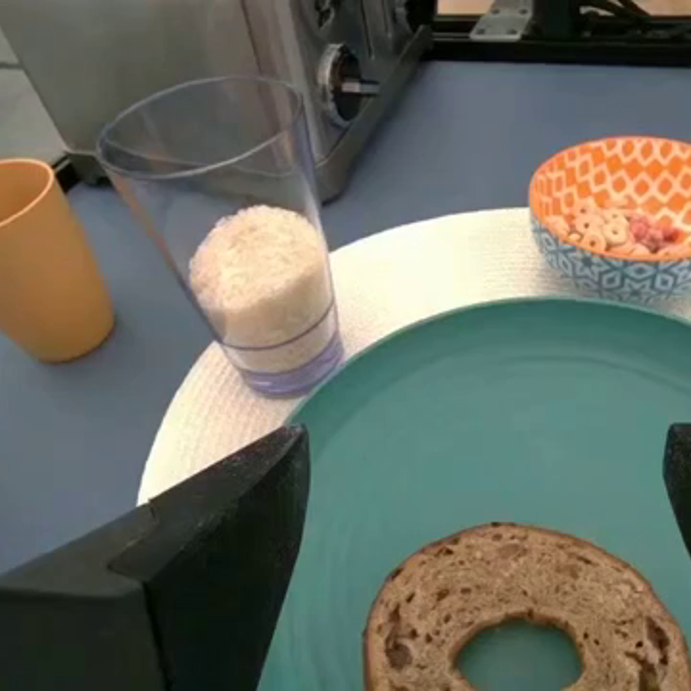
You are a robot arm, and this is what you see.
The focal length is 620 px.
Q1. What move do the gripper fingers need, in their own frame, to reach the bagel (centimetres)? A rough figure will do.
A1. Right by 3 cm, down by 11 cm, forward by 8 cm

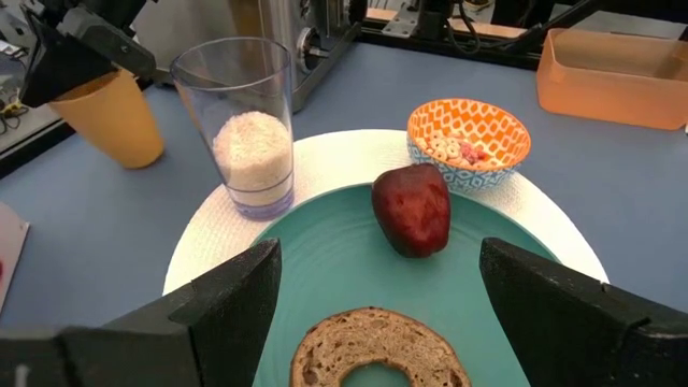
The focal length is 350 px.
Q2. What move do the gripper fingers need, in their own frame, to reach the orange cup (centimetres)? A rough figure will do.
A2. Left by 23 cm, up by 2 cm, forward by 23 cm

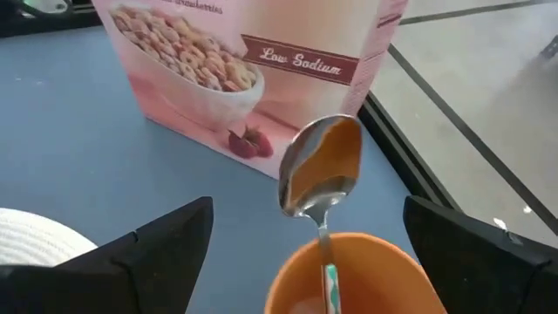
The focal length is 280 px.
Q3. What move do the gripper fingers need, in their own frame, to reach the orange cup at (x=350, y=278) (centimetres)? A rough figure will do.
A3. Right by 3 cm, down by 6 cm, forward by 2 cm

